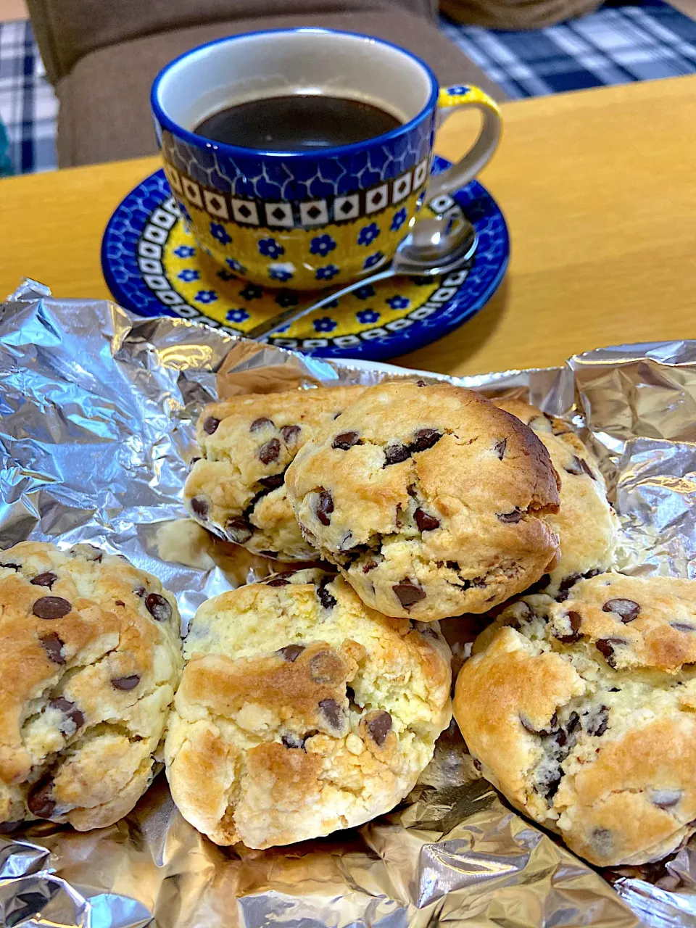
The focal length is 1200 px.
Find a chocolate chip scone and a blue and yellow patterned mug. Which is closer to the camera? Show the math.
Chocolate chip scone: pixel (301, 712), depth ≈ 32.3 cm
Blue and yellow patterned mug: pixel (313, 185), depth ≈ 40.2 cm
Depths: 32.3 < 40.2
Closer to the camera: chocolate chip scone
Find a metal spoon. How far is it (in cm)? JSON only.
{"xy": [407, 259], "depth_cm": 44.8}
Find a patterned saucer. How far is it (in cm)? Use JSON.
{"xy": [332, 330], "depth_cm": 43.0}
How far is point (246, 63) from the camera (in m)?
0.449
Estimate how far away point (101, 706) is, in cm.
32.6
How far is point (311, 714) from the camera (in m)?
0.323
